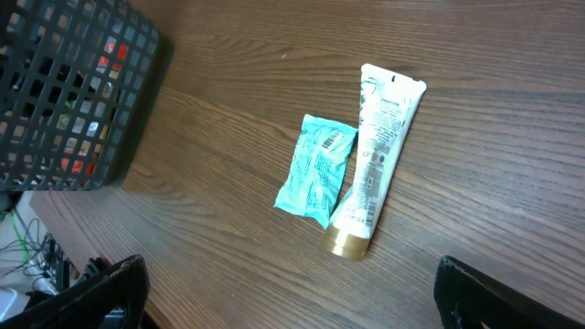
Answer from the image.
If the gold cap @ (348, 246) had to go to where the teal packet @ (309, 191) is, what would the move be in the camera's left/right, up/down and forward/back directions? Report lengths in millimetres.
Left by 37 mm, up by 52 mm, forward by 48 mm.

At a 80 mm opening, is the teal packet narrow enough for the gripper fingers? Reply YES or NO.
YES.

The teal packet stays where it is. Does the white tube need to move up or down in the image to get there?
Down.

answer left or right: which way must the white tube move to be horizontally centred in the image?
Left.

